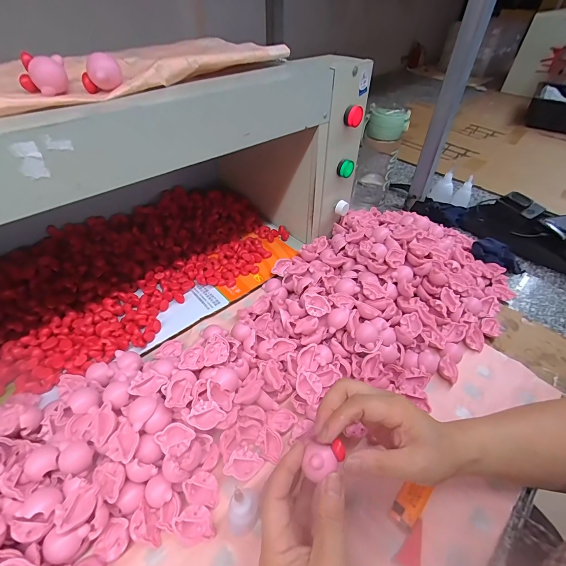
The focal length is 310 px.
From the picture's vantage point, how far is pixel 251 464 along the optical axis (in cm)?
31.0

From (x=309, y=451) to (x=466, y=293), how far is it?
1.133 ft

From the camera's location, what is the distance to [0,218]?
23.5 cm

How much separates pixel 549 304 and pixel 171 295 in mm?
583

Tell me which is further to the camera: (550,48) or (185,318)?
(550,48)

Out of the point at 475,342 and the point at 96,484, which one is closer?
the point at 96,484

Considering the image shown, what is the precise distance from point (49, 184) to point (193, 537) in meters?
0.32

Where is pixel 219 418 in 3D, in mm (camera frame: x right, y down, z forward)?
(-64, 138, 315)

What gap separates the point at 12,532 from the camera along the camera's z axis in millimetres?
239

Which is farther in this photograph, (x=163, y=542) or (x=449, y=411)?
(x=449, y=411)

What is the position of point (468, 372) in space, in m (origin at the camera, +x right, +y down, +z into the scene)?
(0.237, 0.114, 0.395)

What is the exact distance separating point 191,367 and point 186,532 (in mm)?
147

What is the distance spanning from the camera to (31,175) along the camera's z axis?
9.22 inches

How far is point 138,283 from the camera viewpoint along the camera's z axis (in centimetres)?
46.3

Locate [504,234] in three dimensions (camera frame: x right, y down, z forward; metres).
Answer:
(0.423, -0.093, 0.591)

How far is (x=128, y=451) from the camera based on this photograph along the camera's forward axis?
11.17 inches

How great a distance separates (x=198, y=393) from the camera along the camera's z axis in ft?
1.07

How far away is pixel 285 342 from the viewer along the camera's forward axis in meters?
0.38

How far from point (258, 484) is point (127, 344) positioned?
0.23 m

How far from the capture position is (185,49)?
0.42m

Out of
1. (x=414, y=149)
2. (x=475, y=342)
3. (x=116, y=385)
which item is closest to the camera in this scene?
(x=116, y=385)

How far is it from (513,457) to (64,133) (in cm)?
46.4

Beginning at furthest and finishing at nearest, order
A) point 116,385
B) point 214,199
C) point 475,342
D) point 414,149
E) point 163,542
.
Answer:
point 414,149
point 214,199
point 475,342
point 116,385
point 163,542
